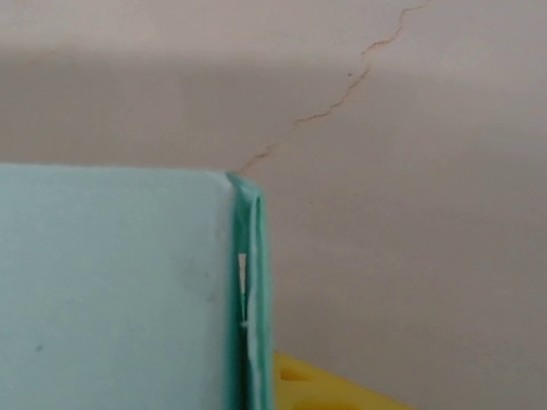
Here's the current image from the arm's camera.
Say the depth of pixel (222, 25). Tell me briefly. It's roughly 16.4 centimetres from the lens.
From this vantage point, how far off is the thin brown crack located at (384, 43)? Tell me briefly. It's 16.1 centimetres away.
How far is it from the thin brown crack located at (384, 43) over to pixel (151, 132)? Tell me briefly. Around 8.7 centimetres.
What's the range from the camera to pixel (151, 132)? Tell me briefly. Depth: 15.3 centimetres.
